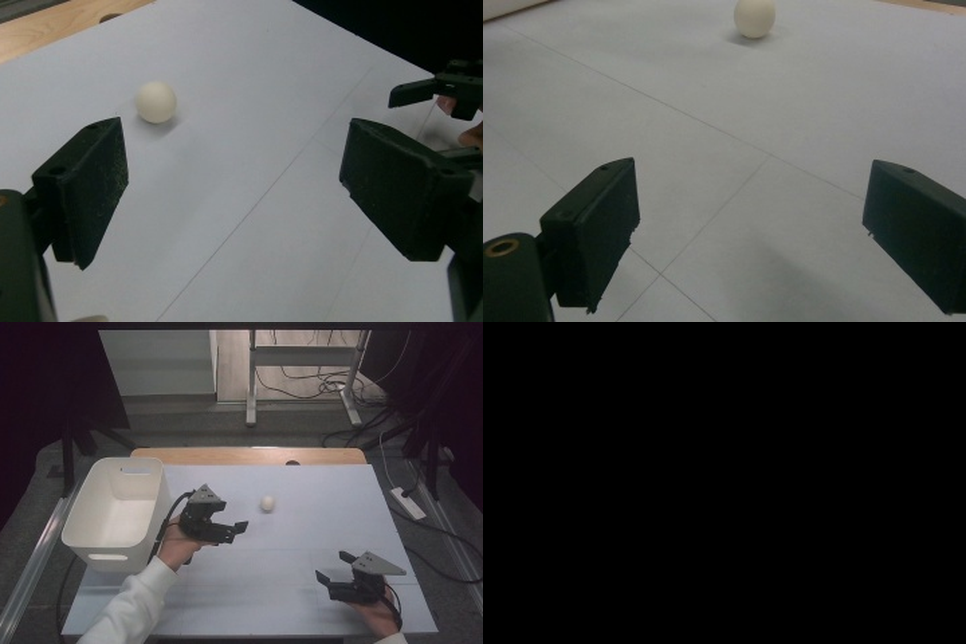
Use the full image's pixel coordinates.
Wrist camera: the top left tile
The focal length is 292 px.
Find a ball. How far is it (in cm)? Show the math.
Position in the image: (154, 102)
Opposite edges: (155, 81), (155, 124)
Size in the image = 124 - 81 = 43 px
Real size ≈ 4.0 cm
Depth = focal length * real size / size in the image = 292 * 4.0 / 43 = 27.2 cm
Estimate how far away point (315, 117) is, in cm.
33.8
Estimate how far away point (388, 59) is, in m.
0.44
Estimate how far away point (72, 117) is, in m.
0.28
